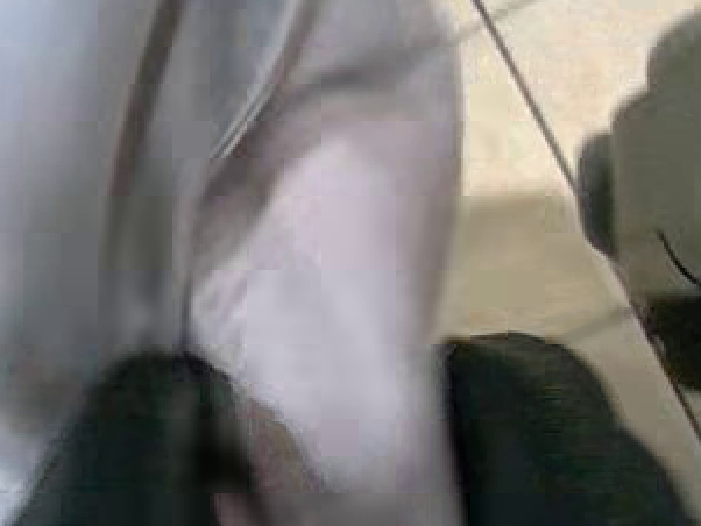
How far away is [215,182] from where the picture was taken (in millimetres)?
94

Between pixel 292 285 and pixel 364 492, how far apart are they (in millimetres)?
21

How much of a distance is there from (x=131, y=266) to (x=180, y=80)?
0.02 metres

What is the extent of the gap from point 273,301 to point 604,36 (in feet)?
1.92

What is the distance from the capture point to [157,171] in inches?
3.62

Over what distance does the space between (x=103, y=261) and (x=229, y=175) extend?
15mm

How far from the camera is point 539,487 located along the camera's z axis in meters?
0.07

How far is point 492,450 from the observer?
7.6cm

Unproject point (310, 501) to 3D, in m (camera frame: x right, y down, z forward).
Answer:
(-0.004, 0.021, 0.080)

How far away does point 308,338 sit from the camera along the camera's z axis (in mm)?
86

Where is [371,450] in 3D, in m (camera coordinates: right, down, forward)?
(0.002, 0.016, 0.080)

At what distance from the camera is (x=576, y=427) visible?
0.07 meters

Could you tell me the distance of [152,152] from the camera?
0.09 metres

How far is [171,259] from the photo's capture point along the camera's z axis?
9.2 cm

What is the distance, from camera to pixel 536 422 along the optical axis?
7.4 cm

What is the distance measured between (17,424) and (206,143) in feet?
0.11

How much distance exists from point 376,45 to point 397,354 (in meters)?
0.04

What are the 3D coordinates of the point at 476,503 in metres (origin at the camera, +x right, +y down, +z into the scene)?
(0.010, 0.020, 0.077)
